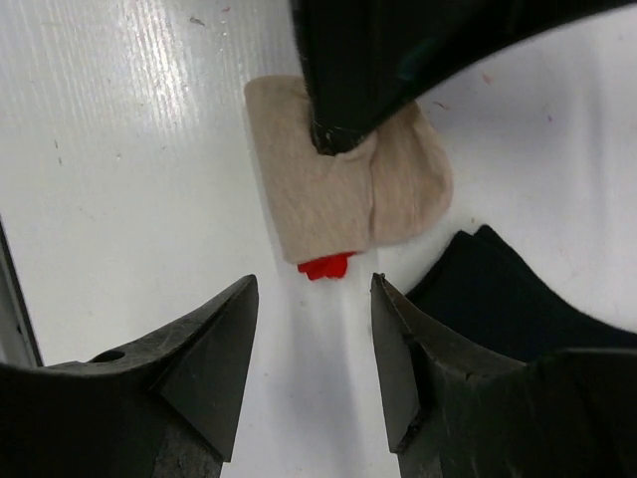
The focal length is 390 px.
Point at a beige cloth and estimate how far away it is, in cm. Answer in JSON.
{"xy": [379, 193], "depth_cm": 19.0}
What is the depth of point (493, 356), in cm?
7.5
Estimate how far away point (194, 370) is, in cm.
8.2
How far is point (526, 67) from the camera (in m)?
0.201
